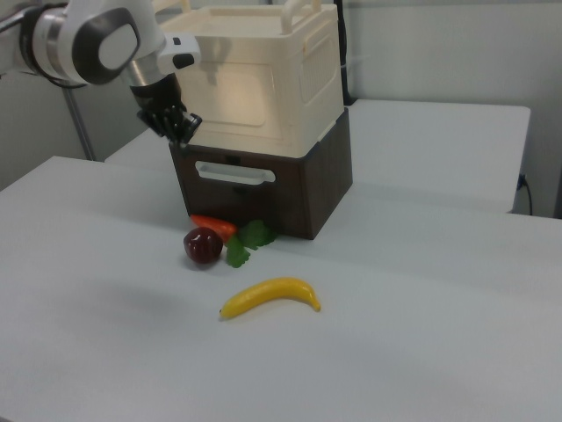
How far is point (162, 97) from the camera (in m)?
0.85
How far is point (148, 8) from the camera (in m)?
0.76
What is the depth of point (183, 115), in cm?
89.2
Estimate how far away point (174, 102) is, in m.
0.87
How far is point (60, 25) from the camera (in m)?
0.69
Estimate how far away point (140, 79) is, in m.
0.81
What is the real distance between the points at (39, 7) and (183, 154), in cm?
33.6
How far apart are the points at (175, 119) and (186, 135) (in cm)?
3.6
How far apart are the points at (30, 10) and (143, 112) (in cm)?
25.4
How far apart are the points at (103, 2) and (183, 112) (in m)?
0.23
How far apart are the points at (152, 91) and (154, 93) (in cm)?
0.5
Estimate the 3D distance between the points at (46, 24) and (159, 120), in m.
0.25
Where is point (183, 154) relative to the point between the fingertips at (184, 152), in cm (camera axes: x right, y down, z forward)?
-0.1, 0.5, -1.4
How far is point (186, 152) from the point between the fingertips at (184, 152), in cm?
1.8
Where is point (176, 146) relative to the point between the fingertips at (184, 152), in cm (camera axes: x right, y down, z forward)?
-1.2, -0.9, -2.3
